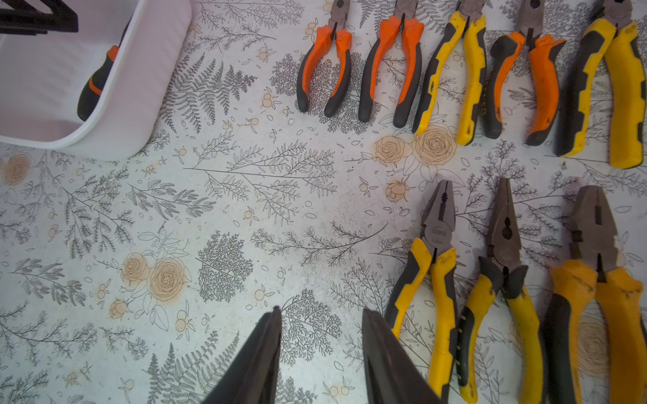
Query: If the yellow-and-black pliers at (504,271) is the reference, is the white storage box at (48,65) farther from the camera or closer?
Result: farther
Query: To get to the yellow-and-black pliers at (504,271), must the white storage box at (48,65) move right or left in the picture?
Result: right
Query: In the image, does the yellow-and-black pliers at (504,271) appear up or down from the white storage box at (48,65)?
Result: down
